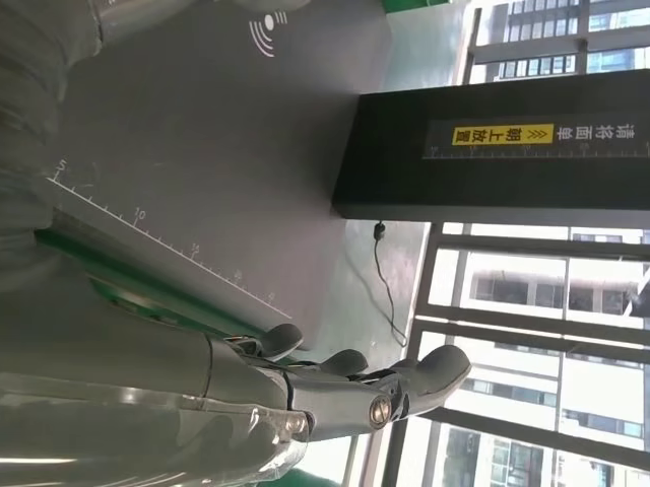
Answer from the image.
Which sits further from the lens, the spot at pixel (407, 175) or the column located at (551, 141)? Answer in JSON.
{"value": "spot at pixel (407, 175)"}
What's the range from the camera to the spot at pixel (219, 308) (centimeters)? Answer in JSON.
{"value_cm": 22.4}
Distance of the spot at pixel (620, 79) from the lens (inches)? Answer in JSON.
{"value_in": 9.8}
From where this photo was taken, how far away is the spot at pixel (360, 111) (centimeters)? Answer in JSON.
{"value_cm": 33.8}
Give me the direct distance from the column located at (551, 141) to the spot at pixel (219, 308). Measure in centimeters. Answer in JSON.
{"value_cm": 21.4}
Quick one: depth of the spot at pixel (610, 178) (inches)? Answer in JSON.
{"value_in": 9.1}
